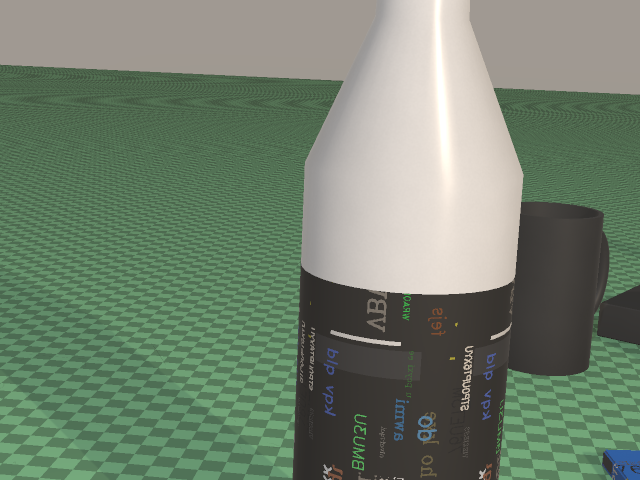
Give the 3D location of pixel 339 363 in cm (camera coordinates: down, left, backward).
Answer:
(4.1, -0.7, -33.7)

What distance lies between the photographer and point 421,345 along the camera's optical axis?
32.8cm

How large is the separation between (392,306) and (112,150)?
1606mm

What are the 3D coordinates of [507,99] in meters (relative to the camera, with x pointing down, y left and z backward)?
(-0.551, -0.735, -3.963)

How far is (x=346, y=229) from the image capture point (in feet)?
1.076

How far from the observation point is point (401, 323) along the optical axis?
0.326m

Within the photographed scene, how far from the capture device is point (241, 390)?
2.162 feet

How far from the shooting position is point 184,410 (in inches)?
24.43

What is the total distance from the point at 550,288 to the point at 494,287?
0.380 metres

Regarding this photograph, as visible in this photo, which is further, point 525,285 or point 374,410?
point 525,285

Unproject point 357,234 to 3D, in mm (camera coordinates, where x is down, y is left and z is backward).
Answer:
(-2, -12, -326)

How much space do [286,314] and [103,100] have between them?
235.2 cm

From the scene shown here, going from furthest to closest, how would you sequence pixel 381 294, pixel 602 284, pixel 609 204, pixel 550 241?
1. pixel 609 204
2. pixel 602 284
3. pixel 550 241
4. pixel 381 294

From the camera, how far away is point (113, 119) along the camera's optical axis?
2.468 metres

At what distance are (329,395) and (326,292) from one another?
0.035 m

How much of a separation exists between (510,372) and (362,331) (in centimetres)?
41.0

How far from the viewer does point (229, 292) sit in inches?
35.49

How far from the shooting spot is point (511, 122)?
2.874 meters

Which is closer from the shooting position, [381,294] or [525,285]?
[381,294]

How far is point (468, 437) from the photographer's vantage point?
13.41 inches

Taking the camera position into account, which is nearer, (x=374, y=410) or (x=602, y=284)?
(x=374, y=410)

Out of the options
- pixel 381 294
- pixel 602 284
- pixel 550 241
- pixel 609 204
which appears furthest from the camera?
pixel 609 204
